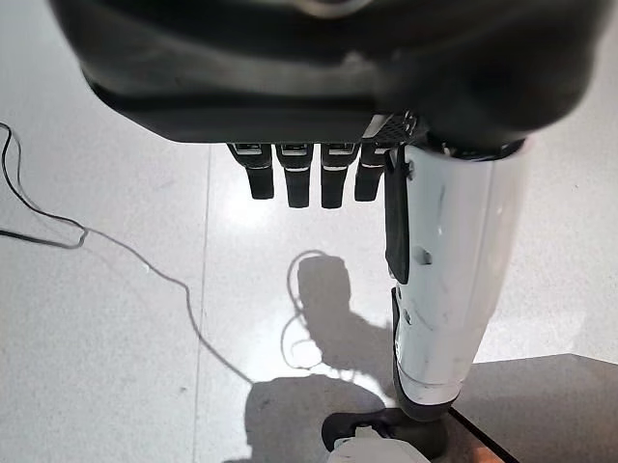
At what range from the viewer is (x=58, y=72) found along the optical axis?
636mm

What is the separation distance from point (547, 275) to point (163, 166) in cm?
64.9

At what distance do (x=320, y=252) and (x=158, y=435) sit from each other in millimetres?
340

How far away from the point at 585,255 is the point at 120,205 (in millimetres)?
749

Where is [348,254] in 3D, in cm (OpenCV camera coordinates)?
(5.0, 4.3, 50.3)

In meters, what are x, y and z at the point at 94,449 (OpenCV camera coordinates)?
(-0.307, 0.307, 0.429)

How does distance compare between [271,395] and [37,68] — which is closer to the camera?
[271,395]

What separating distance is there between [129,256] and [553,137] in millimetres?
733

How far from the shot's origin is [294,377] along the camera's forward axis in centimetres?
44.6

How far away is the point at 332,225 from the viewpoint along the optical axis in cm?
52.0

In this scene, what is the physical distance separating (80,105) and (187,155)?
0.254 metres

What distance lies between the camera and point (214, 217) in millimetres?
529

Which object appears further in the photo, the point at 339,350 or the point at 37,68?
the point at 37,68

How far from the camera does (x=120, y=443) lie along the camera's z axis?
43.0cm

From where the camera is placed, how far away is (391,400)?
43.2 centimetres

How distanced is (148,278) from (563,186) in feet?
2.229

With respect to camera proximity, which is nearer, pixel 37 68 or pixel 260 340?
pixel 260 340

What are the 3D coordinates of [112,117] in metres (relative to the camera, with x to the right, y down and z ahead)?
(-0.390, -0.210, 0.596)

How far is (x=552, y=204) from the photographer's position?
19.30 inches

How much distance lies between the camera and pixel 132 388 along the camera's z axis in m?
0.451

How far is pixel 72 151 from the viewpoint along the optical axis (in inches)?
22.75
